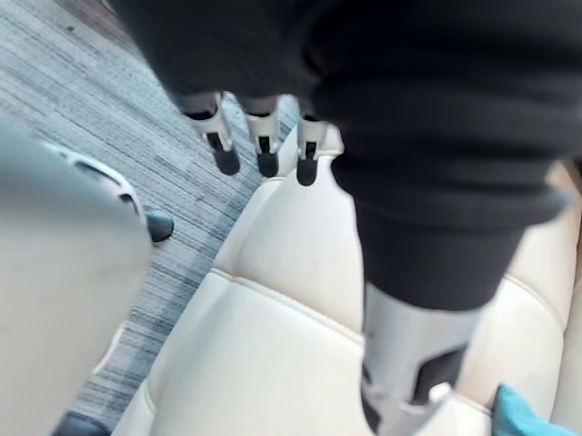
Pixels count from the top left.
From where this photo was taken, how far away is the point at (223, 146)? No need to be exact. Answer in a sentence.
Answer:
Its depth is about 145 mm.
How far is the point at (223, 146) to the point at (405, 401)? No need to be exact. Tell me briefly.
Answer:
Looks like 134 mm.
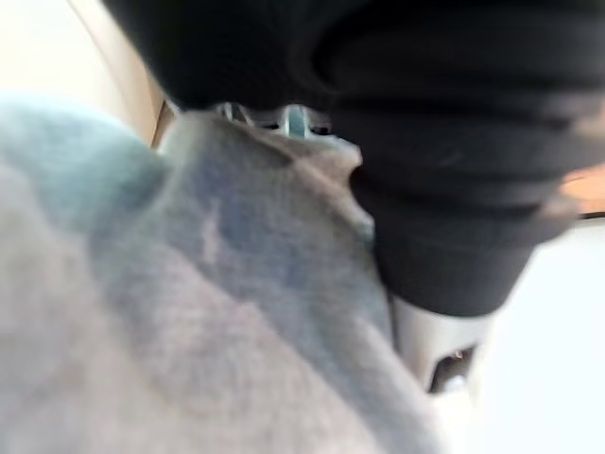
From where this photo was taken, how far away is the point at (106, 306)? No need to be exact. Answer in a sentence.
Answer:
Its depth is about 79 mm.
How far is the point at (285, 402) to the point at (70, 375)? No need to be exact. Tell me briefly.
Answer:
Looks like 55 mm.
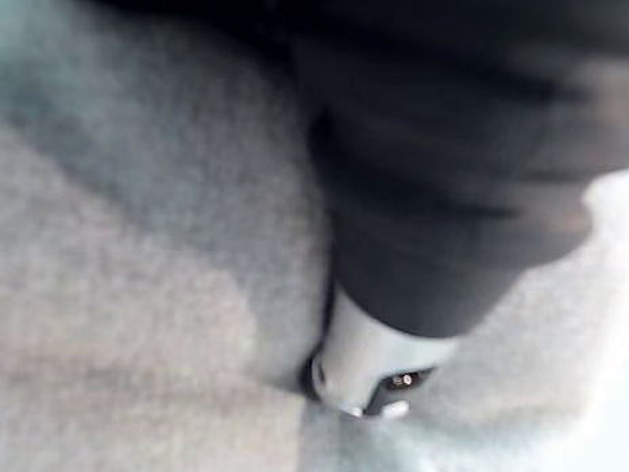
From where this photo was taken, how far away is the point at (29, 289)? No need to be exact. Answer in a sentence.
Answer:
Its depth is about 73 mm.
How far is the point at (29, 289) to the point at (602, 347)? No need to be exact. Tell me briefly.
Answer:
Looks like 118 mm.
